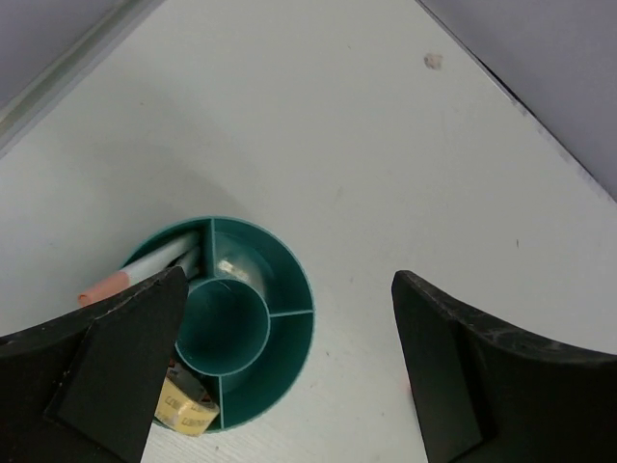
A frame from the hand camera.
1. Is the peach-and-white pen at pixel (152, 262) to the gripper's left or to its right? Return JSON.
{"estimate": "left"}
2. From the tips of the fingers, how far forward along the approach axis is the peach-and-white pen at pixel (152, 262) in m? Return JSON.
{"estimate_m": 0.067}
